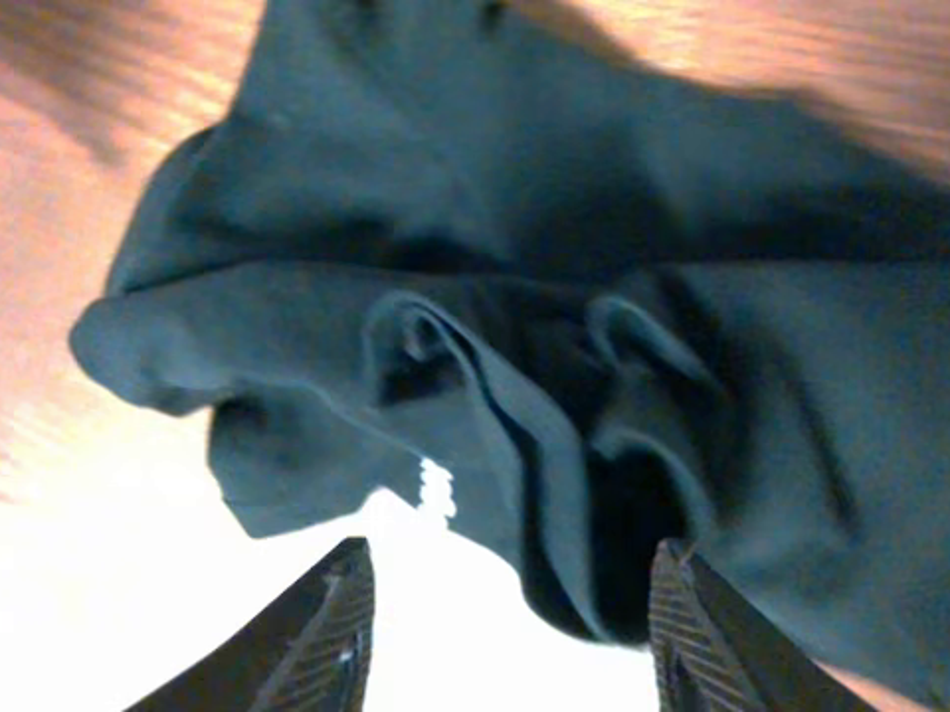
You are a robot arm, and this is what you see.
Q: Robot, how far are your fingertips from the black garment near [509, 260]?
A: Around 141 mm.
